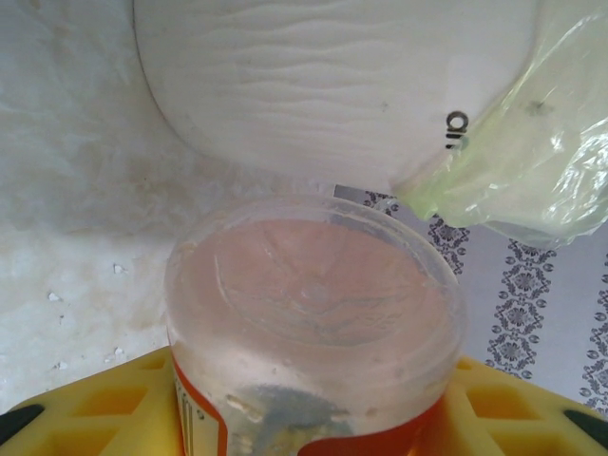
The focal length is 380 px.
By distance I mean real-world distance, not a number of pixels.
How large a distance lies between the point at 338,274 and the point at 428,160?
0.498 ft

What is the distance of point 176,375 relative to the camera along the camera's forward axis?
0.234 ft

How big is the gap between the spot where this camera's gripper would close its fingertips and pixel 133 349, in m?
0.282

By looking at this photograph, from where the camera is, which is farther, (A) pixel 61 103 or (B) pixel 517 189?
(A) pixel 61 103

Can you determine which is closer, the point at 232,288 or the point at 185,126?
the point at 232,288

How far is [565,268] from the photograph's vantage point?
59.7 centimetres

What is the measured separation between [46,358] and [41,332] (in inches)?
0.83

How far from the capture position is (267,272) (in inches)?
3.20

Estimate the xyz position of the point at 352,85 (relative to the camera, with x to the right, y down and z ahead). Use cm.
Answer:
(3.0, -8.0, 20.4)

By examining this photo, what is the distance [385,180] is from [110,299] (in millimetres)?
229

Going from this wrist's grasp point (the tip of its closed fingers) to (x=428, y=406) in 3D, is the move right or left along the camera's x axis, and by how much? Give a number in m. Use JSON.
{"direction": "right", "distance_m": 0.022}

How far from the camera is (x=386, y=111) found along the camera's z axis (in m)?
0.203

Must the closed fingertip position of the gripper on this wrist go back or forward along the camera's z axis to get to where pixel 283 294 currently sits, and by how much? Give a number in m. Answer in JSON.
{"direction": "back", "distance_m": 0.018}

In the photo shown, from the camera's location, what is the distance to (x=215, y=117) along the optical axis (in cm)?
27.6

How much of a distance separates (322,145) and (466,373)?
191 mm

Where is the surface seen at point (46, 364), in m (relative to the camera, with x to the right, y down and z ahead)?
(-0.175, 0.093, 0.257)

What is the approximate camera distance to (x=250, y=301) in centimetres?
7.2

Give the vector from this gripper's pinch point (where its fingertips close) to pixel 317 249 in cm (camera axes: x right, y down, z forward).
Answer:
(0.4, -3.0, -0.3)

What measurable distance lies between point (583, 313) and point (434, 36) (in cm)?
60.5

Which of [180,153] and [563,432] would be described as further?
[180,153]

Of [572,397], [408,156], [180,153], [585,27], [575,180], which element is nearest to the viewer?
[585,27]

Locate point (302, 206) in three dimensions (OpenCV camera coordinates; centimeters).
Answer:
(0.1, -0.6, 9.8)

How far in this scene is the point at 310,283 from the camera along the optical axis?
0.263ft

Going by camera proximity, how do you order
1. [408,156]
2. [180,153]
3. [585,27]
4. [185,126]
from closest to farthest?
[585,27], [408,156], [185,126], [180,153]

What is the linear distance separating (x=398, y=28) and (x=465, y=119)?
54 millimetres

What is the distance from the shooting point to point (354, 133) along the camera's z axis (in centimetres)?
22.4

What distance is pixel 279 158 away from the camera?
0.285 metres
